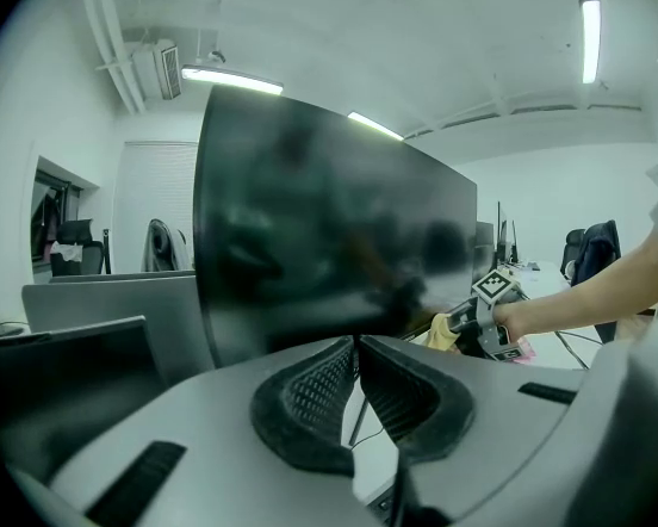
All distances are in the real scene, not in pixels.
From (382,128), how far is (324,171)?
3058 mm

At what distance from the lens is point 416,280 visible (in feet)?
1.020

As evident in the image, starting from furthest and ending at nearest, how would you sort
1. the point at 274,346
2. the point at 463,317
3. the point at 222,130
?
the point at 463,317, the point at 274,346, the point at 222,130

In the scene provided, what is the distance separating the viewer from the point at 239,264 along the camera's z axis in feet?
0.569

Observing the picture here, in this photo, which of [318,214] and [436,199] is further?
[436,199]

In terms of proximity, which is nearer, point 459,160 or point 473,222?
point 473,222

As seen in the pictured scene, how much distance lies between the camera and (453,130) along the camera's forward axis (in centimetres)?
267.5

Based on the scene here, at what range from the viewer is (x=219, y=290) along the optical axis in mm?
169

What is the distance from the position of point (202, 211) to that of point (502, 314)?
42.6 cm

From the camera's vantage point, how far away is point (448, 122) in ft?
8.677

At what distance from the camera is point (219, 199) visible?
0.154 m

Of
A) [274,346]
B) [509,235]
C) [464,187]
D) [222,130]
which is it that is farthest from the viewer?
[509,235]

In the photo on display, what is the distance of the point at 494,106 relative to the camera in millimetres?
1722

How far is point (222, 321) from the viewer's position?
174 millimetres

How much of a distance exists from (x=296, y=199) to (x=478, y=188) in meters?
3.881

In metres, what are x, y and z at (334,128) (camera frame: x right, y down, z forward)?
(0.003, -0.168, 0.189)

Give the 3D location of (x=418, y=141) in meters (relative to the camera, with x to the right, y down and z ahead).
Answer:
(2.100, -2.919, 3.387)

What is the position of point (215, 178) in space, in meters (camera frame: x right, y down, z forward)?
(-0.111, -0.079, 0.148)

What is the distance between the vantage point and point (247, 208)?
0.167 metres

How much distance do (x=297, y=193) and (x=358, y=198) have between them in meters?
0.082

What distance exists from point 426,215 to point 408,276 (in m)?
0.119

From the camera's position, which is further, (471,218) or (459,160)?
(459,160)

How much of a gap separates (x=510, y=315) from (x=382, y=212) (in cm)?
26.9
